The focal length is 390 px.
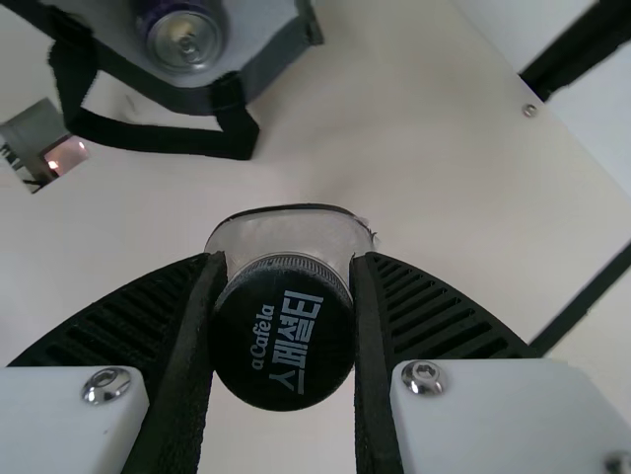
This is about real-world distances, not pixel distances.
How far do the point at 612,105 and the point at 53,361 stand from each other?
425mm

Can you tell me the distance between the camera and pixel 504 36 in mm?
372

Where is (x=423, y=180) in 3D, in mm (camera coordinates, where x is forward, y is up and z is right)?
(365, 53, 101)

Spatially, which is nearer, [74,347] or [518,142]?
[74,347]

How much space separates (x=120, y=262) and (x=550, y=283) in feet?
1.284

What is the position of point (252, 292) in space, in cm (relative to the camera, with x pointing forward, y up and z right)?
(9.7, -1.4, -1.6)

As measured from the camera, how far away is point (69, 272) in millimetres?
326

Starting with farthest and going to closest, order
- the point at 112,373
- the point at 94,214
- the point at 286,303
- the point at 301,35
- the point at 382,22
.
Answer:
the point at 382,22, the point at 94,214, the point at 301,35, the point at 286,303, the point at 112,373

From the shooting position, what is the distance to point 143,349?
0.253 ft

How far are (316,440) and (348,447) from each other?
0.028 metres

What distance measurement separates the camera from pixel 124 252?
33.2cm

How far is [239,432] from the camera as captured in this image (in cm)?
32.0

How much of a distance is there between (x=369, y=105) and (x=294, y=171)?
0.322 ft

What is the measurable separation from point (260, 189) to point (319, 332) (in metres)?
0.266

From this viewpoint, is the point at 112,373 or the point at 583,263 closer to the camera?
the point at 112,373

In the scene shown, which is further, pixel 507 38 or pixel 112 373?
pixel 507 38

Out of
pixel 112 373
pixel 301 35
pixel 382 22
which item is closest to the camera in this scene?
pixel 112 373

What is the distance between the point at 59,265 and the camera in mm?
326

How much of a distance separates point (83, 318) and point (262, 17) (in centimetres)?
24.6

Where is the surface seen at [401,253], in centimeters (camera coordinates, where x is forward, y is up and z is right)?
(35.4, -1.5, 7.8)

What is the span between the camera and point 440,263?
35.6 cm

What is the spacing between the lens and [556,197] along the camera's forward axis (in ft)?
1.232

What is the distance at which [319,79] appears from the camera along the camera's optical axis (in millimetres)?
370
